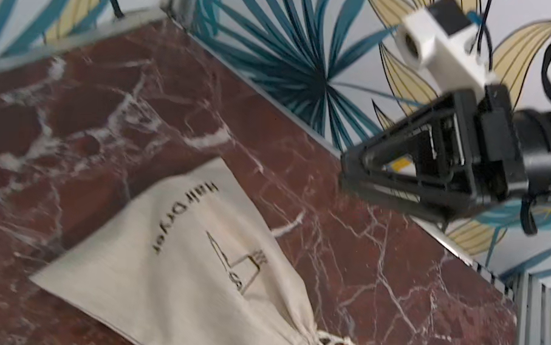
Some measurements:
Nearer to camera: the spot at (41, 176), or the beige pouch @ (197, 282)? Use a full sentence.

In the comparison between the spot at (41, 176) and the beige pouch @ (197, 282), the closer to the camera is the beige pouch @ (197, 282).

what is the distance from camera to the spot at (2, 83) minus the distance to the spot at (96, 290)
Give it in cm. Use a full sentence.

With the spot at (96, 290) set to zero depth, the spot at (2, 83) sits at 14.2 centimetres.

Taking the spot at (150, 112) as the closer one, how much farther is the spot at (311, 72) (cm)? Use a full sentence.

The depth of the spot at (311, 72) minus the depth of the spot at (150, 112) comes out to 10.5 centimetres.

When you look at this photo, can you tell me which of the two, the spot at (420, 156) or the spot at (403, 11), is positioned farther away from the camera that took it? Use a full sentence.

For the spot at (420, 156) versus the spot at (403, 11), the deeper object is the spot at (403, 11).

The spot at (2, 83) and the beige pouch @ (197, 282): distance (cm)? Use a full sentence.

The distance of the spot at (2, 83) from the beige pouch @ (197, 282) is about 31.6 centimetres.

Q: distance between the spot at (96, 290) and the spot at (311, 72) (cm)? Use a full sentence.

The direct distance between the spot at (96, 290) and the spot at (311, 72) works out to 43.0 centimetres.

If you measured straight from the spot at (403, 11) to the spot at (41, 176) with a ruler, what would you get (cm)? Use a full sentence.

The spot at (403, 11) and the spot at (41, 176) sit about 45.6 centimetres from each other.

